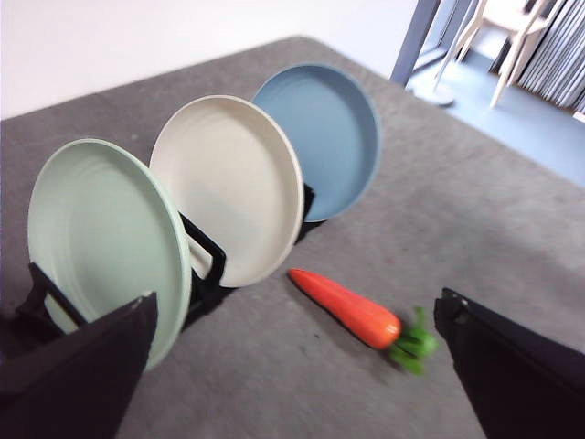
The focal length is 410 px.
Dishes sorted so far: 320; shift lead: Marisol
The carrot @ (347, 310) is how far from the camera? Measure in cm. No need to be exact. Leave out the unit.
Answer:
45
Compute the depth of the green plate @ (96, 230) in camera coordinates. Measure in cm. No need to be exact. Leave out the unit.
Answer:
39
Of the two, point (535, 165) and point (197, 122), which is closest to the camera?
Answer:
point (197, 122)
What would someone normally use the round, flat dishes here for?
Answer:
Serving and eating food
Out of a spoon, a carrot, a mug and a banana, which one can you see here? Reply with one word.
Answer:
Carrot
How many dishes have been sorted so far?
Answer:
320 dishes
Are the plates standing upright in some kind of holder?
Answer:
Yes, the plates are propped up in a black rack.
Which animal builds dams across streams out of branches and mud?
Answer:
The beaver
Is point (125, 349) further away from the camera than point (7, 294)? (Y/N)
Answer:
N
